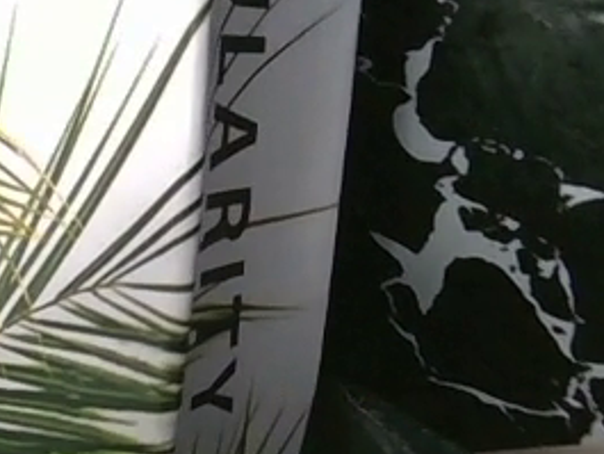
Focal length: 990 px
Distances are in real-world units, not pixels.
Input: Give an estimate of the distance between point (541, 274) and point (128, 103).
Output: 2.7 inches
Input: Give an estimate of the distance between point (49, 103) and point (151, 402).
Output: 1.5 inches
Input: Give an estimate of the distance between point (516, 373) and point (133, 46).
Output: 3.1 inches
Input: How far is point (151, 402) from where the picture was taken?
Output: 4.6 inches
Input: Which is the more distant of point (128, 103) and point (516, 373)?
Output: point (516, 373)
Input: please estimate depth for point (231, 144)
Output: 4.5 inches
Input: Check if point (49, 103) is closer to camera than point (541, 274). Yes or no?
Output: yes
